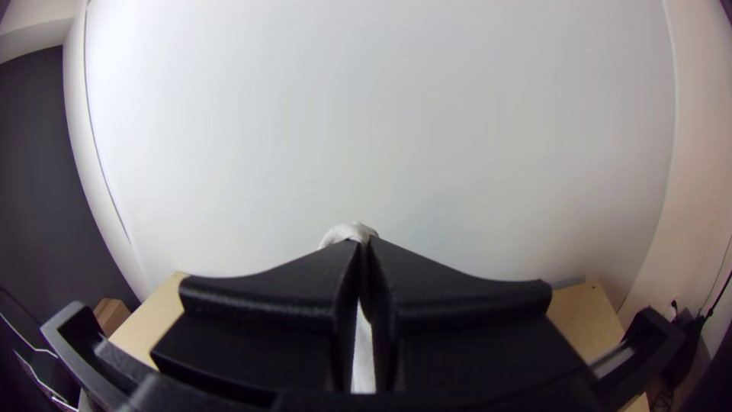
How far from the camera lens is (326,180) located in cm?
46.5

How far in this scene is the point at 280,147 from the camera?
18.10 inches

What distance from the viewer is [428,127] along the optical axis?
0.397m

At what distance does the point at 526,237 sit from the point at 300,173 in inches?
17.55

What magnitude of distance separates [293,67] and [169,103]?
34.7cm

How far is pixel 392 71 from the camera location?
1.237 feet

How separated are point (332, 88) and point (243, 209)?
1.073ft

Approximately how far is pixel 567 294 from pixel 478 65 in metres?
0.479

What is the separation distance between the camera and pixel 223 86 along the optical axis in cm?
43.8

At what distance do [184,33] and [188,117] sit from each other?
19.5 cm

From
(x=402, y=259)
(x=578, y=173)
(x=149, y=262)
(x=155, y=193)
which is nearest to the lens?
(x=402, y=259)

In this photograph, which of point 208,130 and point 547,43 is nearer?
point 547,43

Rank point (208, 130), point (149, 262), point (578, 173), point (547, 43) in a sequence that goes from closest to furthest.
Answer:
point (547, 43) → point (578, 173) → point (208, 130) → point (149, 262)

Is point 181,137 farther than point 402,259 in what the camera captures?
Yes

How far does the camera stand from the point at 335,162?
0.449m

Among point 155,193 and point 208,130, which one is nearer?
point 208,130

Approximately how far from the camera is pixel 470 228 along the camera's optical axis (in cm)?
44.0

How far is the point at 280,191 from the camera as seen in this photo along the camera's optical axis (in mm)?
492

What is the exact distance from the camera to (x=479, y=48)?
0.336 metres

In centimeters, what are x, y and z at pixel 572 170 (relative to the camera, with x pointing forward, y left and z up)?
(36.1, -37.2, 0.6)

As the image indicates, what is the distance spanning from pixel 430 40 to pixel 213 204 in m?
0.567

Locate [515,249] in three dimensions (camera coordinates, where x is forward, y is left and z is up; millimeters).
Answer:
(435, -292, -146)

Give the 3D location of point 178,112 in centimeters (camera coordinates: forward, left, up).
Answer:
(47.9, 42.9, 14.2)
